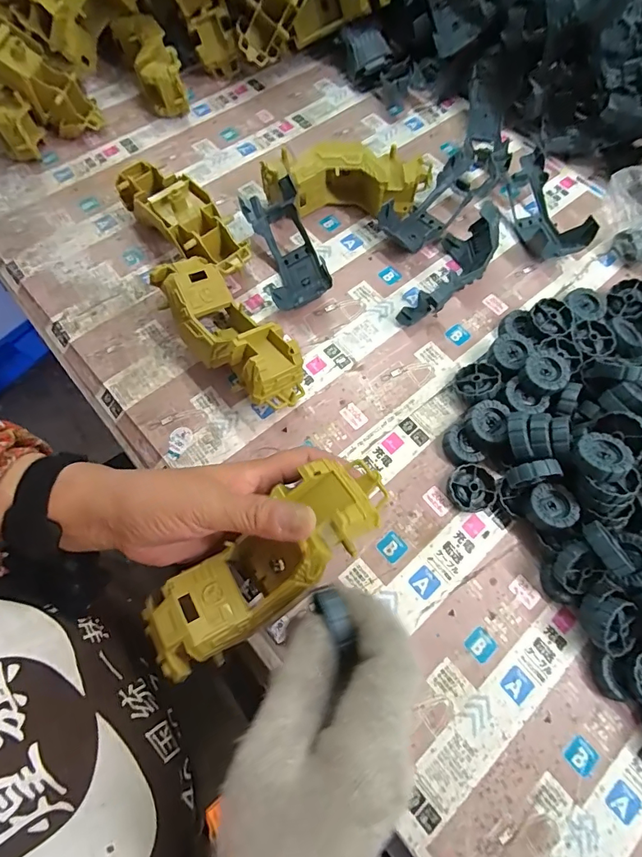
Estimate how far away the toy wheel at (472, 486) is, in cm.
36.3
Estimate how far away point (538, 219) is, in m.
0.442
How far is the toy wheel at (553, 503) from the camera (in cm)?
34.5
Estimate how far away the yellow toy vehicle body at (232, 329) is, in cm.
38.2
